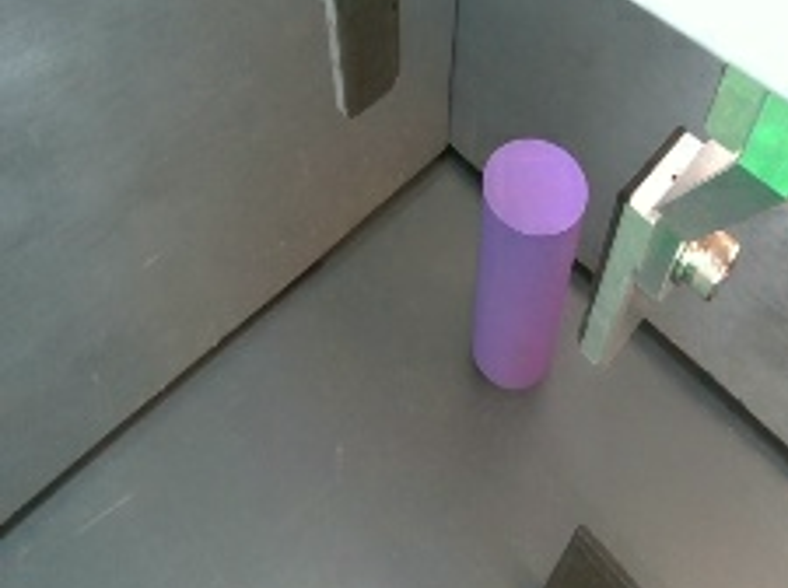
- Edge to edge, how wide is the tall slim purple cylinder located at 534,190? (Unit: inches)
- 1.6 inches
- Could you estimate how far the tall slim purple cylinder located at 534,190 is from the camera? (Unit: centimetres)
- 25.8 centimetres.
